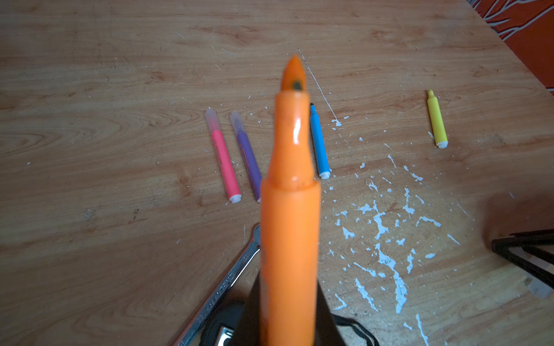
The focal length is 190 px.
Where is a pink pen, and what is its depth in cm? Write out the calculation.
Pixel: (223, 161)
Opposite edges: (208, 109), (236, 202)
Size in pixels = sqrt((236 - 208)^2 + (202 - 109)^2) = 97 px
True size: about 13.6 cm
Distance = focal length * true size / size in pixels = 190 * 13.6 / 97 = 26.6 cm
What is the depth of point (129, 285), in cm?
19.9
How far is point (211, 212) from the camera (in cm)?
23.8
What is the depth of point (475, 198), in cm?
30.0
